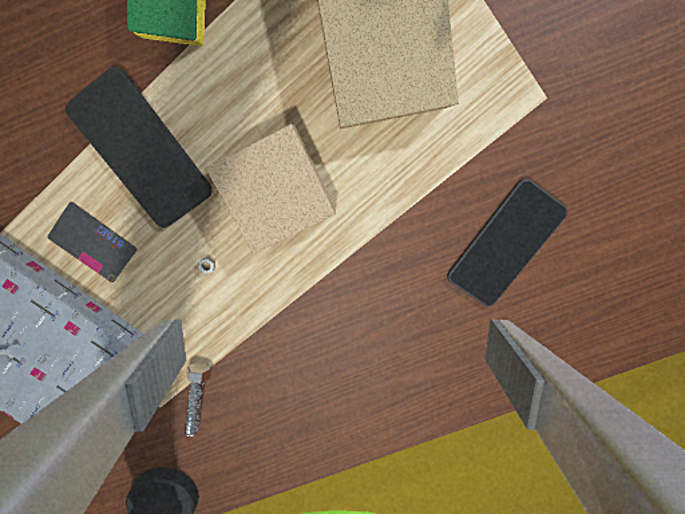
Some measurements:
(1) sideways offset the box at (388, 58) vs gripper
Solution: Right: 4.7 cm.
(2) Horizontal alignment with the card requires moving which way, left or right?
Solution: Left.
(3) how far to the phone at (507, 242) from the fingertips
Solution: 37.1 cm.
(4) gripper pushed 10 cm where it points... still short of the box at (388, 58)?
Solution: Yes.
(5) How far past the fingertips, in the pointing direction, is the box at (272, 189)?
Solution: 28.4 cm.
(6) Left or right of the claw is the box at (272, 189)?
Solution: Left.
